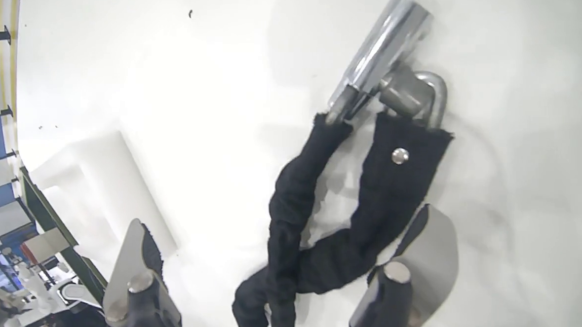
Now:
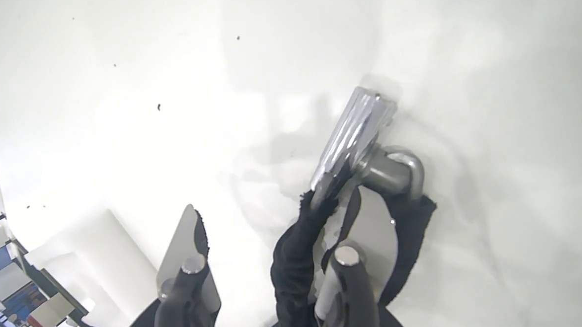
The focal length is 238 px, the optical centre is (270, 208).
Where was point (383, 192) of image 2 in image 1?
[401, 112]
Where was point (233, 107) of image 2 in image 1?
[266, 18]
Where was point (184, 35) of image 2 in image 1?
out of view
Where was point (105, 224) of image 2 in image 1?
[114, 146]
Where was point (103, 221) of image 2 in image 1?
[113, 142]
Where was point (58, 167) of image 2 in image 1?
[78, 83]
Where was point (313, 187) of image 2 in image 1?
[331, 105]
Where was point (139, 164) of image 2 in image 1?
[160, 81]
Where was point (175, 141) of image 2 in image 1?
[200, 55]
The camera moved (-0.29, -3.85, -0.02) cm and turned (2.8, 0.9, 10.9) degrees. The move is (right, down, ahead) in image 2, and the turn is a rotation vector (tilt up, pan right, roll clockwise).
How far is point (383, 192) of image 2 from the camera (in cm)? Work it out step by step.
Same point in image 1: (401, 112)
Lens distortion: small
Corrected for the turn = (401, 112) rotated by (-2.8, -0.9, -10.9) degrees = (375, 104)
Disparity in y = 104 - 192 = -88 px
Pixels from centre = 104 - 208 = -104 px
Depth = (focal length * move down - pixels from centre * move ahead) / disparity = (238 * (-3.85) - (-104) * (-0.02)) / (-88) = (-916.3 - 2.08) / (-88) = -918.38 / (-88) = 10.4 cm
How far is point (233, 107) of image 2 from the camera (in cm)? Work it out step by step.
Same point in image 1: (266, 18)
Lens distortion: too large to triangulate
Depth by eye: about 12.8 cm
